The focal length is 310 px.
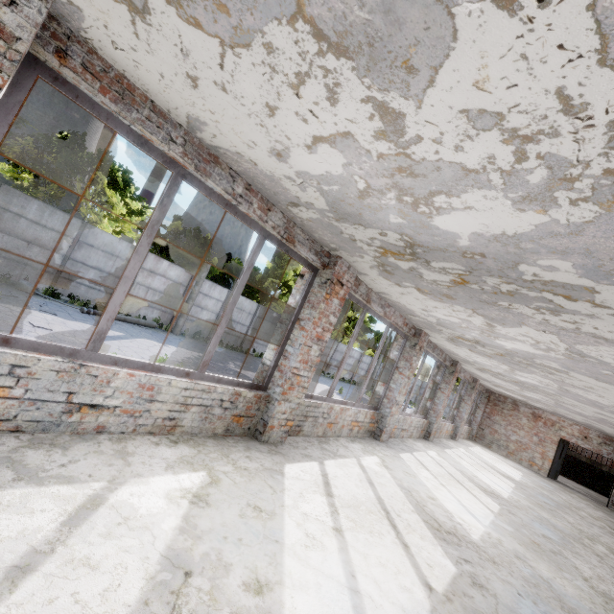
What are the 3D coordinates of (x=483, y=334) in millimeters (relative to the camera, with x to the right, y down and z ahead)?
(3474, 540, 6059)

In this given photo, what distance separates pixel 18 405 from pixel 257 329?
70.1 ft

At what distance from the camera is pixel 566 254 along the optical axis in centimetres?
244

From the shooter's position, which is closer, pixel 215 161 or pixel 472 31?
pixel 472 31

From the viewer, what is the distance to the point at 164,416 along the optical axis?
12.1 feet

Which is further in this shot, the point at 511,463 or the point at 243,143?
the point at 511,463

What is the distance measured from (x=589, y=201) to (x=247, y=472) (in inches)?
159

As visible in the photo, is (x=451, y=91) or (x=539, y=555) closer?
(x=451, y=91)

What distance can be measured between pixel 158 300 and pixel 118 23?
17.6 meters

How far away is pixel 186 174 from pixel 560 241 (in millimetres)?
3463

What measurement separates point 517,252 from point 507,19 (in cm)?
198

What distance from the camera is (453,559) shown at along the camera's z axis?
3.77 m

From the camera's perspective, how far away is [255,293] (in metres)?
25.8

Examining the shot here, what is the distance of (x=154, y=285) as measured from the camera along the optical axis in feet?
57.5

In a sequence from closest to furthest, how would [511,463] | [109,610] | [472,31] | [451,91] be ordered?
[472,31]
[451,91]
[109,610]
[511,463]

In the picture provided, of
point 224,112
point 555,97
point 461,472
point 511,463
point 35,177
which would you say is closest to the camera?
point 555,97

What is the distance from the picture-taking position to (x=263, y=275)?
27.2 metres

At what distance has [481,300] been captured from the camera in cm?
427

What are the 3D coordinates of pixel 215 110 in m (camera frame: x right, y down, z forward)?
(-0.76, -1.63, 2.55)

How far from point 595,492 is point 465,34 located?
28008mm

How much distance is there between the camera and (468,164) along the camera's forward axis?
196 centimetres

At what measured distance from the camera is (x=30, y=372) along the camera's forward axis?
266 cm

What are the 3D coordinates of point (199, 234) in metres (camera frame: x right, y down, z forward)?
(-7.99, -5.36, 22.73)
